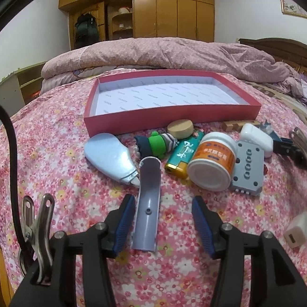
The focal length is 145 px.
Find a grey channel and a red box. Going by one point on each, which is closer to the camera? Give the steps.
Grey channel: at (148, 201), depth ≈ 11.7 cm
Red box: at (168, 116), depth ≈ 16.9 cm
Compare the depths: 11.7 < 16.9
Closer: grey channel
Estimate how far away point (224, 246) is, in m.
0.063
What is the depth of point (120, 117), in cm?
15.3
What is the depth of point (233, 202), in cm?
12.3
